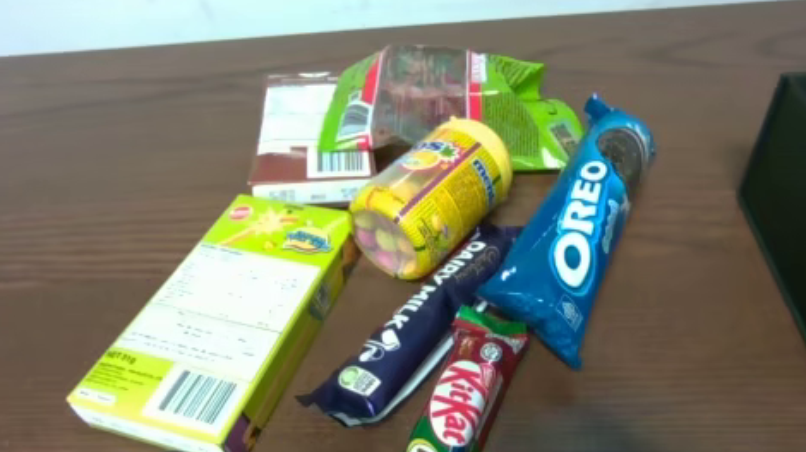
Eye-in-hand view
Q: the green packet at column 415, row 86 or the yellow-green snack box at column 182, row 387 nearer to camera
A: the yellow-green snack box
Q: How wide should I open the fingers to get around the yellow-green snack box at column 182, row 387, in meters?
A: 0.079 m
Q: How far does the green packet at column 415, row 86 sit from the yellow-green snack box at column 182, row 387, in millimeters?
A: 259 mm
